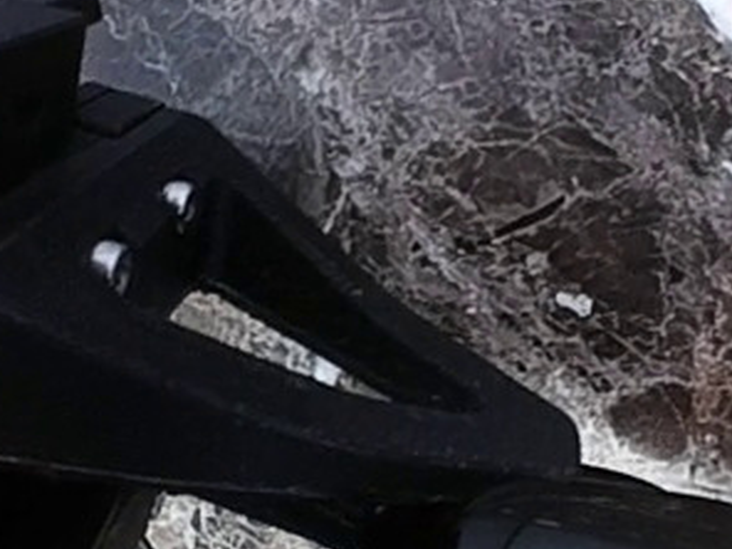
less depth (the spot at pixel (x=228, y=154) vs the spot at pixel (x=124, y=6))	The spot at pixel (x=228, y=154)
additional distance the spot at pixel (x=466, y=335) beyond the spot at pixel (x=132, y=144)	7.0 cm
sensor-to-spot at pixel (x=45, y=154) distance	10.5 cm
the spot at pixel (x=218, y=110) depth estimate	22.2 cm
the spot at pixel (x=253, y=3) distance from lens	21.6 cm
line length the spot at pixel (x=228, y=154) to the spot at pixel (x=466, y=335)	7.8 cm
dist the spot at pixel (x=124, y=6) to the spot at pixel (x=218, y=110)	5.7 cm
